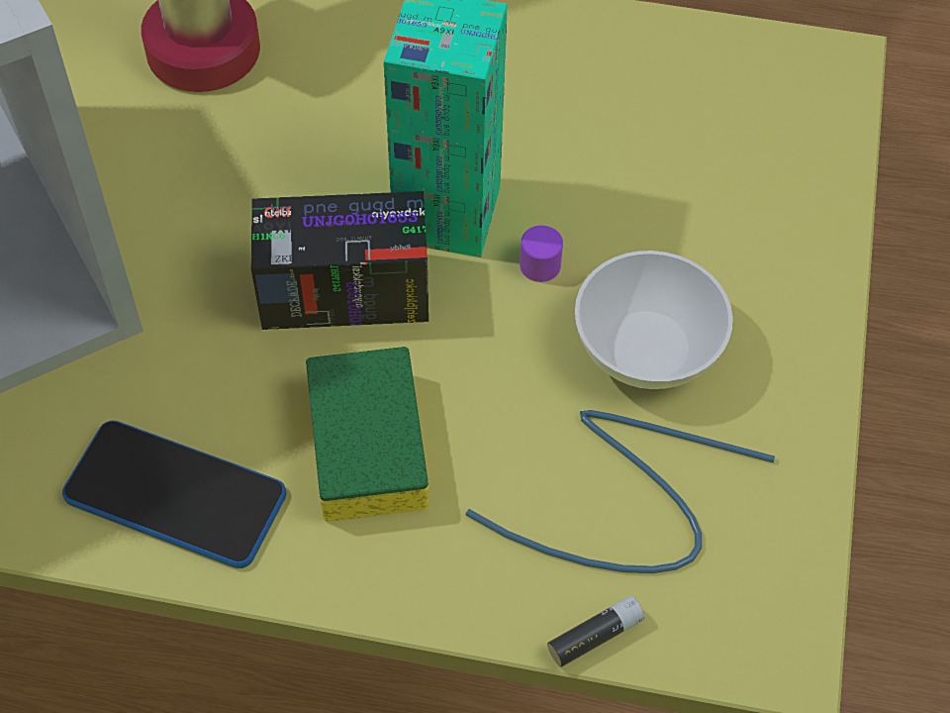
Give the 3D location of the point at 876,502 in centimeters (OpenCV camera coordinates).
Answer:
(45.5, 16.6, 180.3)

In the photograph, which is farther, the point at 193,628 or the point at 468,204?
the point at 193,628

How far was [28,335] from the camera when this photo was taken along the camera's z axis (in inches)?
45.42

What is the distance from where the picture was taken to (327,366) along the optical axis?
43.99 inches

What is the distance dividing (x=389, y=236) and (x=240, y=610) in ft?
0.921

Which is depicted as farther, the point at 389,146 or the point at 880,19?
the point at 880,19

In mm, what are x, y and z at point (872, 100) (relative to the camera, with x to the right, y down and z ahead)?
(327, -210, 1307)

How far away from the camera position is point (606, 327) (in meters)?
1.174

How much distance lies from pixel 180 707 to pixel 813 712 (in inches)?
33.08

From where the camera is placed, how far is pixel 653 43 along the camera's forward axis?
4.391 ft

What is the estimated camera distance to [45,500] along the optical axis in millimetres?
1100

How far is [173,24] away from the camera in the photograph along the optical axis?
49.83 inches

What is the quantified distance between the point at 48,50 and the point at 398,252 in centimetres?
29.7

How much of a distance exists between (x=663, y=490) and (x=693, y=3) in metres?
1.270

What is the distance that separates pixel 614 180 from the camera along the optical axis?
125.8cm

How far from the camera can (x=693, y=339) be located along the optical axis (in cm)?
116.9

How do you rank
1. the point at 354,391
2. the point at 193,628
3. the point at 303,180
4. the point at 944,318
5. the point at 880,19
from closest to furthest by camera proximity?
the point at 354,391, the point at 303,180, the point at 193,628, the point at 944,318, the point at 880,19
